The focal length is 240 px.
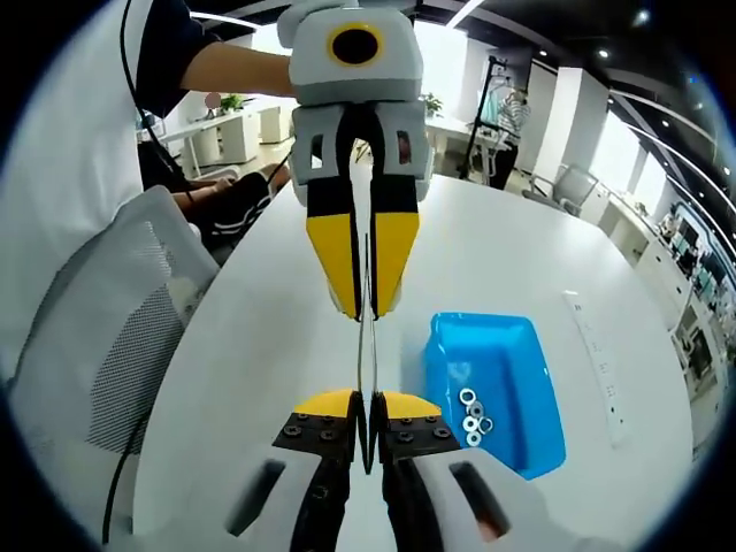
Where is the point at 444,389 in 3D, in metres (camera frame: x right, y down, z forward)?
(0.060, 0.086, 0.175)

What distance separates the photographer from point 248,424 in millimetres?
174

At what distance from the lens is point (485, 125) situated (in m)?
1.382

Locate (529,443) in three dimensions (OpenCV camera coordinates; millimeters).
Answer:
(160, 162, 163)

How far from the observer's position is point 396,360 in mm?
241

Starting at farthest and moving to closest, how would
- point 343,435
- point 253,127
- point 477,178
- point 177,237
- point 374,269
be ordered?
point 253,127 → point 477,178 → point 177,237 → point 374,269 → point 343,435

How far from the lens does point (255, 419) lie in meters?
0.179

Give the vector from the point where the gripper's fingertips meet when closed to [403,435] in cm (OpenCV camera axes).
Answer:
(0.8, -0.9, -5.4)

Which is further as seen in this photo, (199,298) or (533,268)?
(533,268)

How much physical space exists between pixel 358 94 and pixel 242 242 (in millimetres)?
317

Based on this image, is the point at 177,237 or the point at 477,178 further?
the point at 477,178

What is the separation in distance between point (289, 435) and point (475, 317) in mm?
207

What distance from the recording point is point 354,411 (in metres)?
0.094

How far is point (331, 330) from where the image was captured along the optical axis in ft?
0.851

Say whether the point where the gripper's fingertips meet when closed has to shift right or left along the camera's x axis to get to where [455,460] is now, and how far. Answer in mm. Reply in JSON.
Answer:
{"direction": "right", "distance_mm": 21}

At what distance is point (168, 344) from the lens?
22.3 centimetres

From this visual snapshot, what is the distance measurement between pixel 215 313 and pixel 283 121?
4.268m

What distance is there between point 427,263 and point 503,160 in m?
2.182

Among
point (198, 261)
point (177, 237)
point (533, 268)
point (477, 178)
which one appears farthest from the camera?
point (477, 178)

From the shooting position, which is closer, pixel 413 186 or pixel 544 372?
pixel 413 186

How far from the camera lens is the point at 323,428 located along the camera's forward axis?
7.3cm

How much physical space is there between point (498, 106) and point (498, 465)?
77.32 inches

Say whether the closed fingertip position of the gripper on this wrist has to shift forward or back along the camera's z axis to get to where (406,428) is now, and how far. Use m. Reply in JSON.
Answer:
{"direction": "back", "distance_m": 0.049}

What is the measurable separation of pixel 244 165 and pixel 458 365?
3.446 m

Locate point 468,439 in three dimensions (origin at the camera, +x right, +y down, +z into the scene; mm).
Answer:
(92, 147, 177)

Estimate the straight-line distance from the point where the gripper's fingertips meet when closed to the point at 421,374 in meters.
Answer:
0.122

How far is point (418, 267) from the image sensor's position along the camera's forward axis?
347 mm
